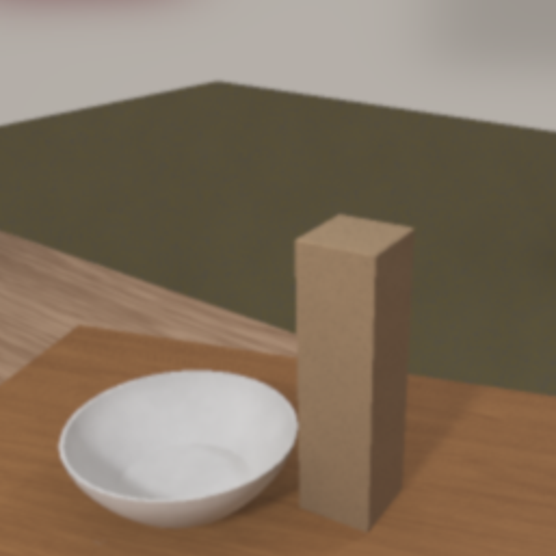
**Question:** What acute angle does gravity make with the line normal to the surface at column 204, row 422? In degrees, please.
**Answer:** ~48 degrees

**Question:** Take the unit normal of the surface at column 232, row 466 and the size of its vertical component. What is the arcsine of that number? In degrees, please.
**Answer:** ~88 degrees

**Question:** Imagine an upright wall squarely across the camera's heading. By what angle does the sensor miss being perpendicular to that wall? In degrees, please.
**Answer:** ~67 degrees

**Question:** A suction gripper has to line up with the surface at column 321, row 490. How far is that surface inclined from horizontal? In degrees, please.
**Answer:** ~90 degrees

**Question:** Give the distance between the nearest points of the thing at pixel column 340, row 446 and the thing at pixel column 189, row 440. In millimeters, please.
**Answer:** ~6 mm

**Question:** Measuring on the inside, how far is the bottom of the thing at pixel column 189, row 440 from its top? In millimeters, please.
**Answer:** ~42 mm

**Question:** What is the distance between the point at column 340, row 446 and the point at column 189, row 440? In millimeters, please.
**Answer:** ~146 mm

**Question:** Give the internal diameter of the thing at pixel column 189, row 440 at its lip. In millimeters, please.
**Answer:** ~146 mm

